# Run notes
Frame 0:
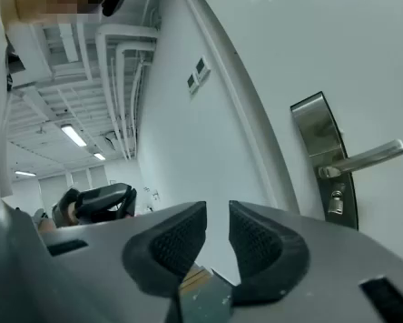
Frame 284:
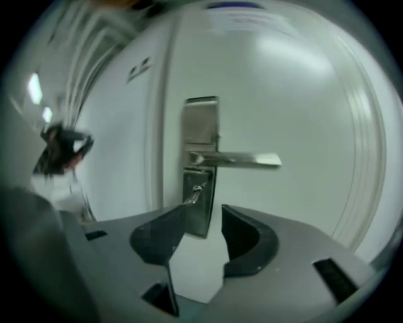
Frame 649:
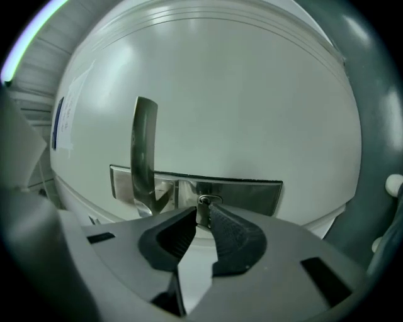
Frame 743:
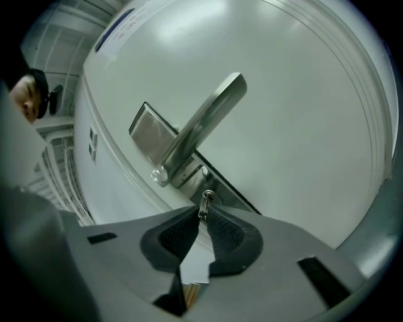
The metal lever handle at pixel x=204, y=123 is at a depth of 2.8in.
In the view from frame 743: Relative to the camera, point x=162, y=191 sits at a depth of 6.9in.
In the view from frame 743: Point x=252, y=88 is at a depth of 4.2in.
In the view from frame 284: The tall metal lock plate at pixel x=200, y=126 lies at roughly 7.3in from the camera.
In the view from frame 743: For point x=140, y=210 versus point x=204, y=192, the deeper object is point x=140, y=210.
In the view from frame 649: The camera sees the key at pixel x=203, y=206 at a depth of 5.7in.
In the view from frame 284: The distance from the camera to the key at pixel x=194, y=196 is 7.6in.
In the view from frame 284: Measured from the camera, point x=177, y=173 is 8.3in away.
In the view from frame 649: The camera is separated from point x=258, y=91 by 5.0in.
